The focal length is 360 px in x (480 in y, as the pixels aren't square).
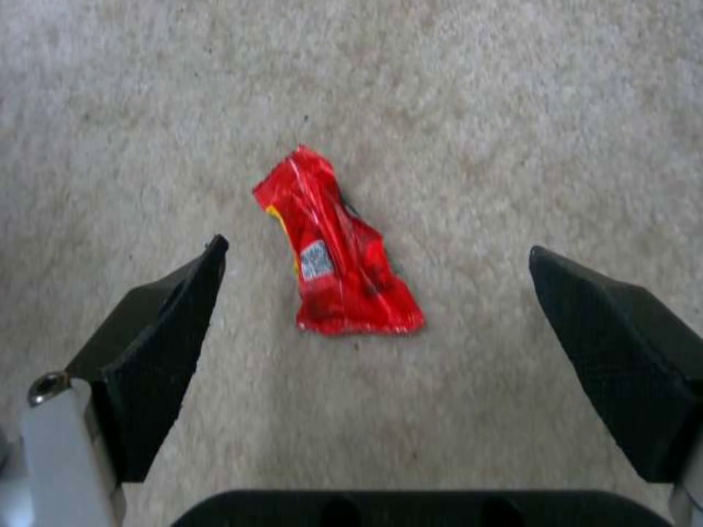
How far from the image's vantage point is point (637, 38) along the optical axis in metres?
0.176

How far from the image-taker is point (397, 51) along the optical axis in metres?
0.184

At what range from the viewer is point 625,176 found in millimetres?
160

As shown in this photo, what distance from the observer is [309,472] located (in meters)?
0.142

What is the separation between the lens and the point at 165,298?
0.089 metres

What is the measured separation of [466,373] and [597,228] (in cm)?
7.7

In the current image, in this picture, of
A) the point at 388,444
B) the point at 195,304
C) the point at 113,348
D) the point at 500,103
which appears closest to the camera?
the point at 113,348

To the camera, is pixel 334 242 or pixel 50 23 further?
pixel 50 23

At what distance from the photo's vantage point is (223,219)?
6.65 inches

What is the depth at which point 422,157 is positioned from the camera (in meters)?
0.169

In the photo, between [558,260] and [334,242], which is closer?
[558,260]

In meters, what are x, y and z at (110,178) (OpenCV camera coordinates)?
(-0.122, -0.034, 0.178)

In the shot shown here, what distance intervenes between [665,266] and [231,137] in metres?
0.203

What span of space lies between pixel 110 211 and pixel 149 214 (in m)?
0.020

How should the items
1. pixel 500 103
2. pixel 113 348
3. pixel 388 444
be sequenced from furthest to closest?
pixel 500 103 → pixel 388 444 → pixel 113 348

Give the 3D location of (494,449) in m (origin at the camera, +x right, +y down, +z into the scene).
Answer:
(0.056, 0.054, 0.138)

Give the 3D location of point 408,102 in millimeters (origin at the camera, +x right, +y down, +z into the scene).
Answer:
(29, -62, 177)

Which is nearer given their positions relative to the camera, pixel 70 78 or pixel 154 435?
pixel 154 435

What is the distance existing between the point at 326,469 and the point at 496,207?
11.2 centimetres

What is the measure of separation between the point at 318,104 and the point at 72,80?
0.139m

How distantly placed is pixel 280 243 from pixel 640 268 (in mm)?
158

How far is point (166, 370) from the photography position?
8.6 centimetres

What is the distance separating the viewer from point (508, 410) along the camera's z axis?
0.464ft
